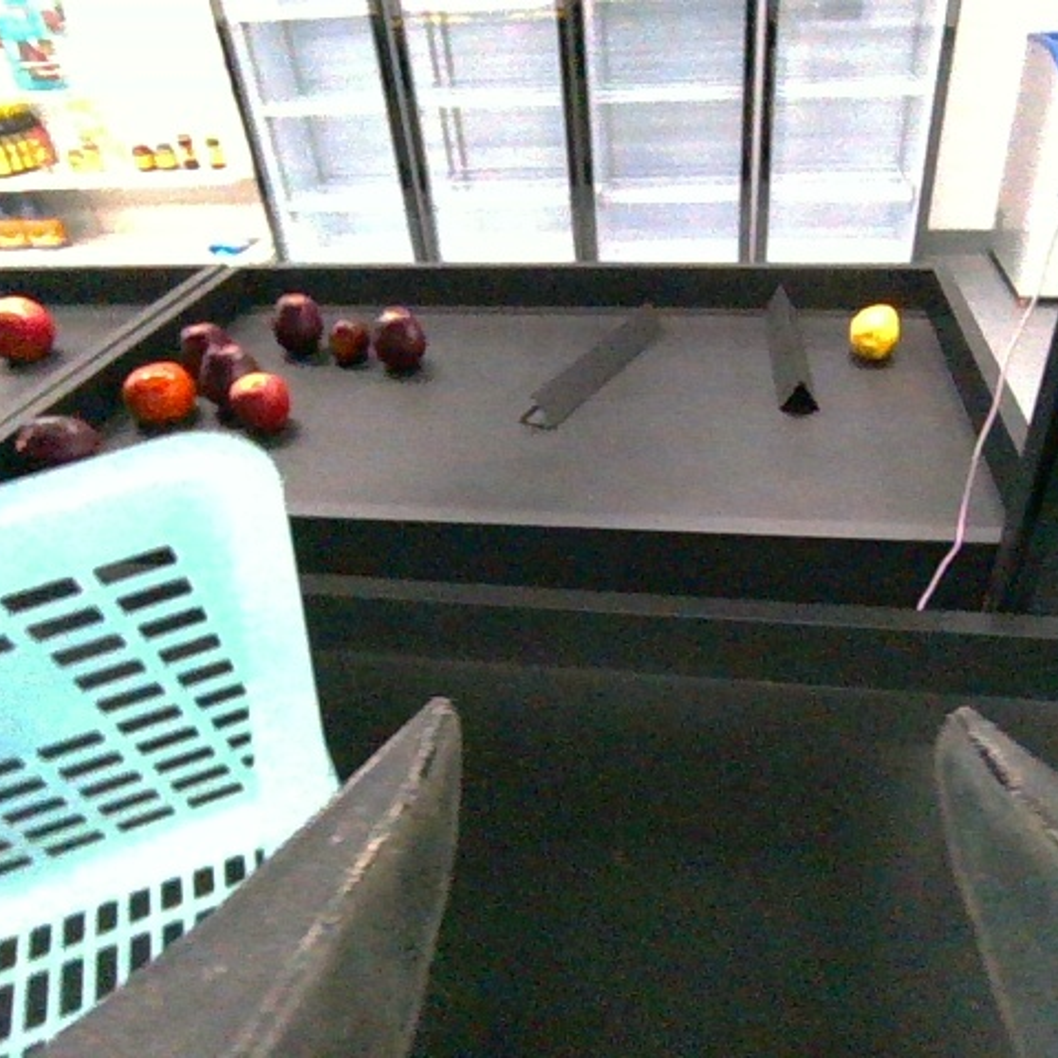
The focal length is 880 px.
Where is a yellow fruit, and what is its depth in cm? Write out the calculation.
Location: (876, 329)
Opposite edges: (875, 305), (875, 360)
Span in pixels = 360 − 305 = 55 px
Physical span ≈ 7.8 cm
Depth = focal length × physical span ÷ span in pixels = 880 × 7.8 ÷ 55 = 124.8 cm
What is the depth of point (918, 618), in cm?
70.6
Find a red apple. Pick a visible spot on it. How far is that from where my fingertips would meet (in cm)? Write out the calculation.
Where the fingertips would meet: at (697, 736), depth ≈ 10.0 cm
Red apple: at (14, 325), depth ≈ 133.2 cm
Ahead = object depth − fingertip depth = 133.2 − 10.0 = 123.2 cm
Right of the fingertips ≈ -95.0 cm
Down from the fingertips ≈ -35.2 cm
Straight-line distance = √(ahead² + right² + down²) = √(123.2² + (-95.0)² + (-35.2)²) = 159.5 cm
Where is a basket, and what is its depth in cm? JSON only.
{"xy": [126, 739], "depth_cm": 33.8}
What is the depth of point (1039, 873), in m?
0.078
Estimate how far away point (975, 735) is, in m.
0.091
